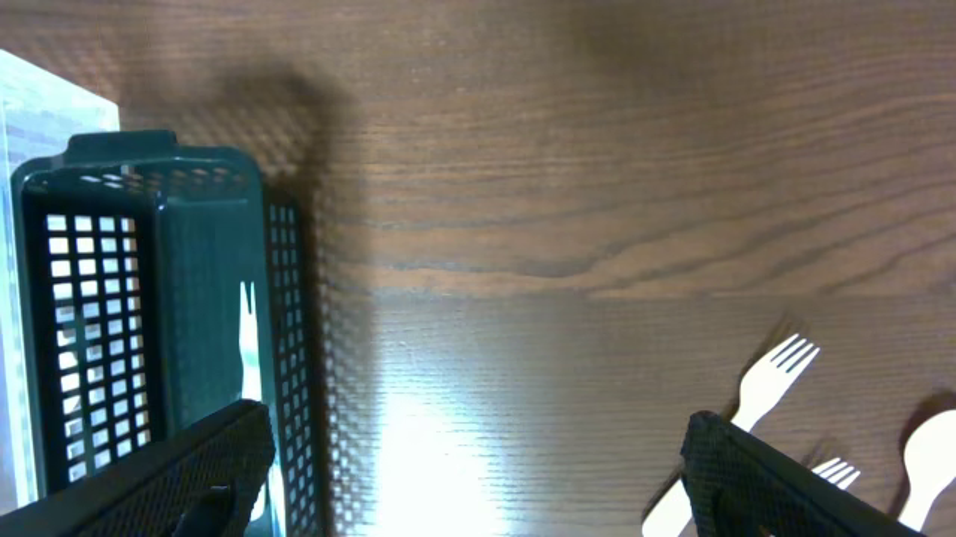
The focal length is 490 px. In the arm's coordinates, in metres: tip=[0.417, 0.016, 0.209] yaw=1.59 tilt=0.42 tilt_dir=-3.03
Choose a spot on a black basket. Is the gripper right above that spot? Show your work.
Black basket: pixel (157, 230)
Going straight down, the gripper lands at: (490, 317)
Error right in the picture ~ -0.219 m
Error up in the picture ~ 0.055 m
Picture right, in the arm's axes = (cos(yaw), sin(yaw)) = (cos(1.59), sin(1.59)) = (-0.019, 1.000)
Picture up, in the arm's axes = (-sin(yaw), cos(yaw)) = (-1.000, -0.019)
Move = error right * picture right + error up * picture up = -0.219 * (-0.019, 1.000) + 0.055 * (-1.000, -0.019) = (-0.051, -0.220) m
Target = tip + move = (0.417, 0.016) + (-0.051, -0.220) = (0.366, -0.204) m
Length of the move = sqrt((-0.051)**2 + (-0.220)**2) = 0.226 m
Lined up (within 0.02 m)? 0.226 >= 0.02, so no
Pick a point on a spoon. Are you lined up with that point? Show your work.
Spoon: pixel (931, 445)
Going straight down, the gripper lands at: (490, 317)
Error right in the picture ~ 0.273 m
Error up in the picture ~ -0.077 m
Picture right, in the arm's axes = (cos(yaw), sin(yaw)) = (cos(1.59), sin(1.59)) = (-0.019, 1.000)
Picture up, in the arm's axes = (-sin(yaw), cos(yaw)) = (-1.000, -0.019)
Move = error right * picture right + error up * picture up = 0.273 * (-0.019, 1.000) + (-0.077) * (-1.000, -0.019) = (0.072, 0.274) m
Target = tip + move = (0.417, 0.016) + (0.072, 0.274) = (0.489, 0.290) m
Length of the move = sqrt(0.072**2 + 0.274**2) = 0.283 m
Lined up (within 0.02 m)? 0.283 >= 0.02, so no
